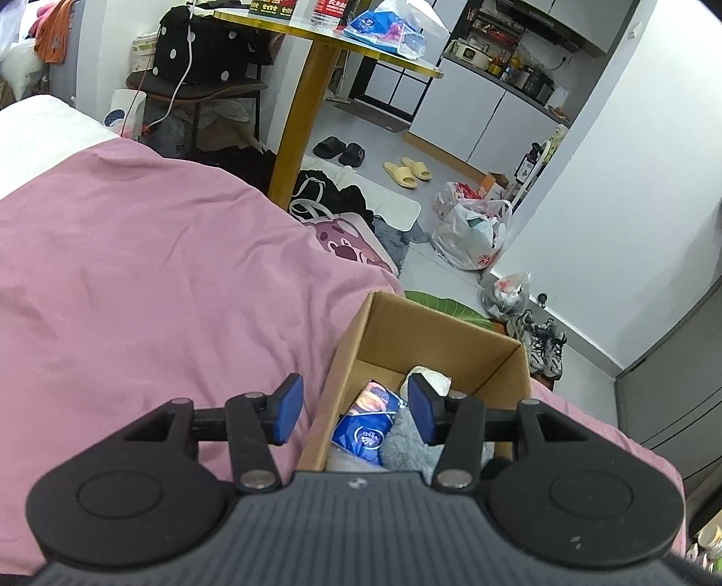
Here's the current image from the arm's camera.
(1) How far from the camera would you say the round yellow table seen at column 342, row 45 is?
Options: 422mm | 251mm | 89mm | 149mm
Solution: 422mm
(2) How far from the camera would you say the open cardboard box seen at column 478, row 347 is?
Options: 291mm | 78mm | 150mm
Solution: 291mm
(3) How far from the camera would you say the pink bed sheet seen at column 148, row 280 is?
Options: 297mm | 149mm | 592mm | 75mm
Solution: 297mm
(4) How far from the camera would you say the blue packet seen at column 363, row 428 is?
Options: 483mm | 254mm | 919mm
Solution: 254mm
(5) How far from the camera would you say the pink bag seen at column 351, row 244 is?
Options: 1027mm | 227mm | 483mm
Solution: 1027mm
(6) How far from the camera would you say point column 471, row 148 is?
Options: 2036mm | 594mm | 1100mm | 321mm
Solution: 2036mm
(7) Would you say point column 590, row 411 sits under 2000mm away from the camera?
Options: Yes | No
Solution: Yes
